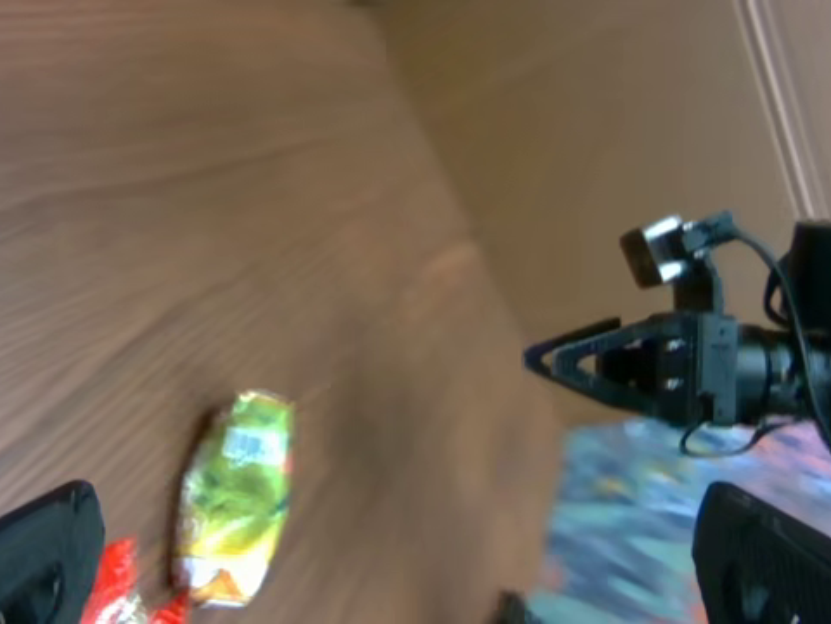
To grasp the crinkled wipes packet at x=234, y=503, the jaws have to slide left.
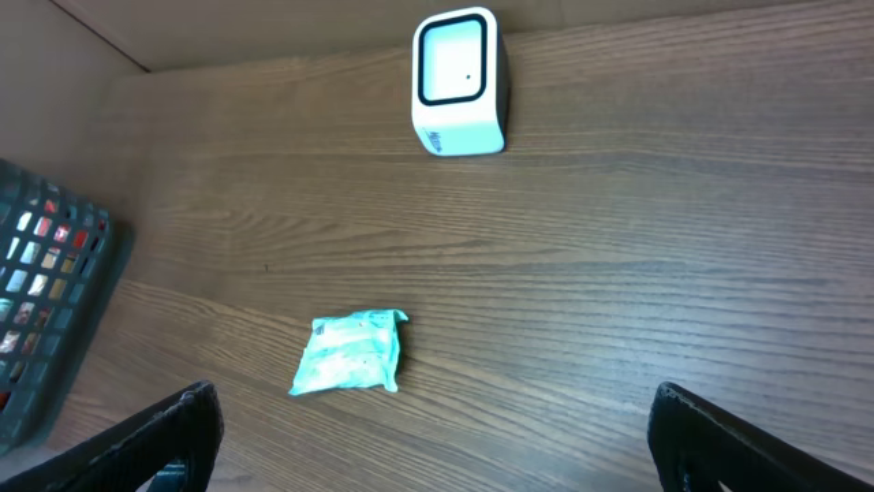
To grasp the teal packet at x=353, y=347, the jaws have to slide left.
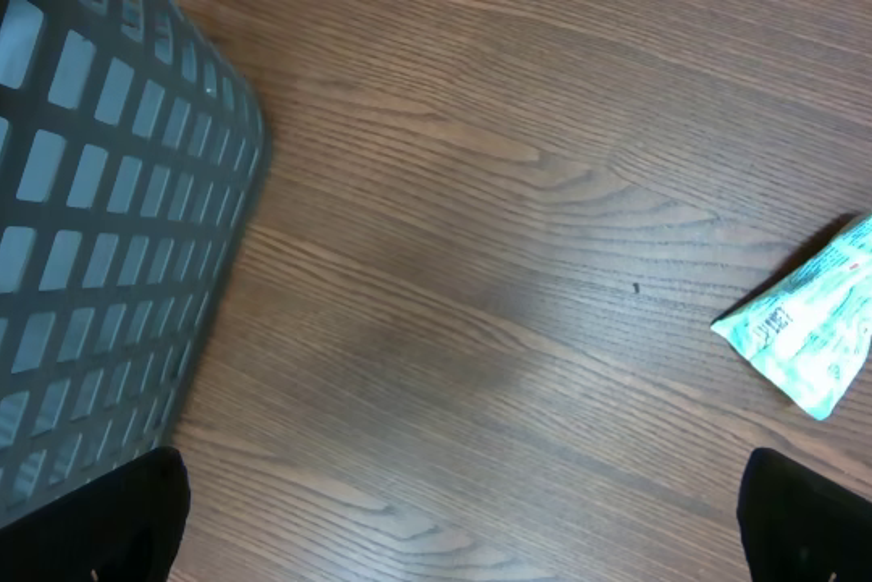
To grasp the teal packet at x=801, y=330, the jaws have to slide right.
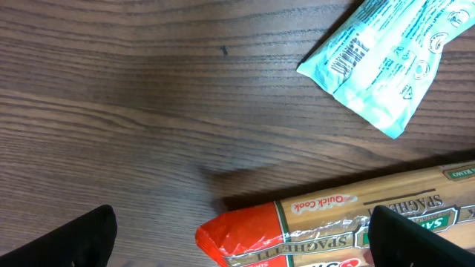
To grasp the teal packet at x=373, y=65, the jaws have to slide right.
